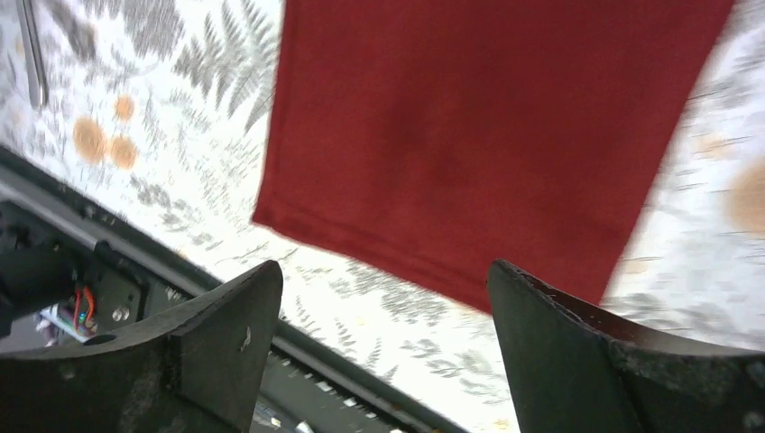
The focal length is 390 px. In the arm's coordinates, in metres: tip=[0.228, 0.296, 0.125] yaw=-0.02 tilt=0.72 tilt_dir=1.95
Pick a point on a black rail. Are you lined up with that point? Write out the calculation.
Black rail: pixel (171, 261)
Spot straight below the gripper: (444, 210)
Gap right in the image ≈ -0.247 m
Gap up in the image ≈ -0.060 m
Image right, in the arm's axes = (cos(yaw), sin(yaw)) = (cos(-0.02), sin(-0.02)) = (1.000, -0.020)
Image up, in the arm's axes = (-sin(yaw), cos(yaw)) = (0.020, 1.000)
Move = gap right × image right + gap up × image up = -0.247 × (1.000, -0.020) + (-0.060) × (0.020, 1.000) = (-0.248, -0.055) m
Goal = tip + move = (0.228, 0.296) + (-0.248, -0.055) = (-0.020, 0.241) m
Length of the move = √((-0.248)² + (-0.055)²) = 0.254 m
Lined up (within 0.02 m)? 0.254 ≥ 0.02, so no
